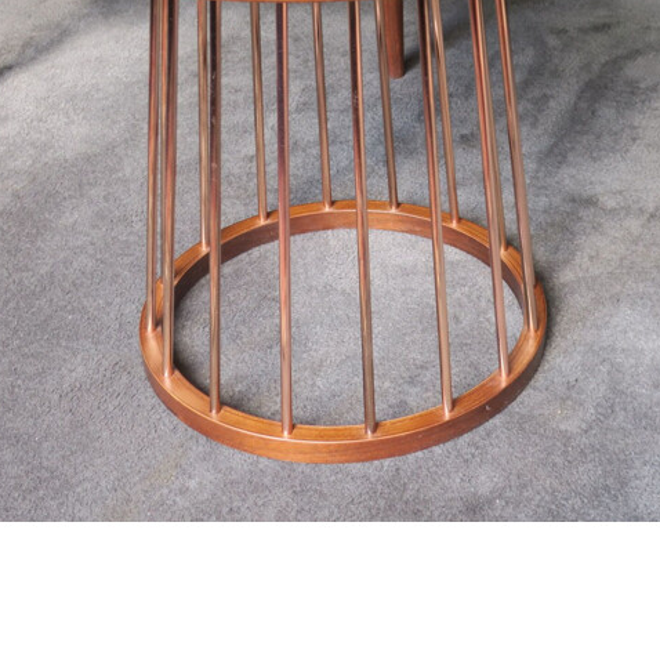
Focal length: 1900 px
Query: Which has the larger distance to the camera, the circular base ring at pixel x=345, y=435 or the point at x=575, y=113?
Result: point at x=575, y=113
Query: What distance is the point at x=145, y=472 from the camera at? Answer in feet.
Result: 5.6
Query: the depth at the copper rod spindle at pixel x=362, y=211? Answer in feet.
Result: 5.4
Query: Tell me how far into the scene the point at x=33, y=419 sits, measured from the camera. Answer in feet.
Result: 5.8
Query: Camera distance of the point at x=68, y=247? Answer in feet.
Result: 6.5
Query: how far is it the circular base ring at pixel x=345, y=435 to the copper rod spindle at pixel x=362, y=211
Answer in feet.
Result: 0.7
